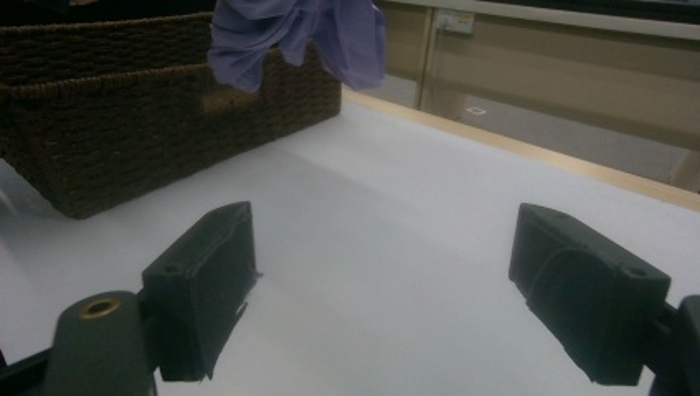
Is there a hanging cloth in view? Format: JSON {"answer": true}
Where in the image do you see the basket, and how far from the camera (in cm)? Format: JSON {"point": [124, 124], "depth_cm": 32.8}
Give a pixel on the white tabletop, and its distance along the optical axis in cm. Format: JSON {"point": [397, 223], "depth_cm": 34.2}
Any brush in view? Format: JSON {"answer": false}
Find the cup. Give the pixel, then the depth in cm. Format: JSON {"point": null, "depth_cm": null}
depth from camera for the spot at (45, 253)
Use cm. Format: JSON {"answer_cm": 29.4}
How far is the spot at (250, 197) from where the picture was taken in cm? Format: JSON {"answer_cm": 37.0}
